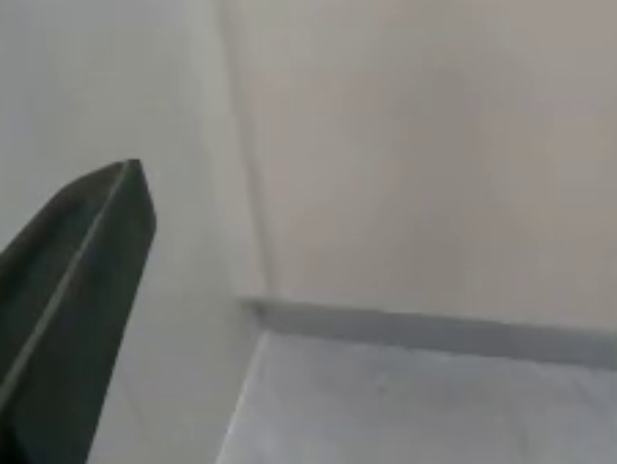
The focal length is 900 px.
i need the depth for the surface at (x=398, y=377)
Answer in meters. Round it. The distance from the camera to the surface at (x=398, y=377) is 0.87 m.
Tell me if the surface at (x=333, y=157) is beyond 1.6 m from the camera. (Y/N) N
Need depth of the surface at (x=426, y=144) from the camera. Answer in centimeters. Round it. Seen from the camera, the surface at (x=426, y=144) lies at a depth of 67 cm.
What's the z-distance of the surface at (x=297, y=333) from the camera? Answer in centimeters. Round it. The distance from the camera to the surface at (x=297, y=333) is 91 cm.
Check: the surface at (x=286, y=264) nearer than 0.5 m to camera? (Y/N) N
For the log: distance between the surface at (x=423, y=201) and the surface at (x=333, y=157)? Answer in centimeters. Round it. In the real scene, the surface at (x=423, y=201) and the surface at (x=333, y=157) are separated by 8 cm, point to point.
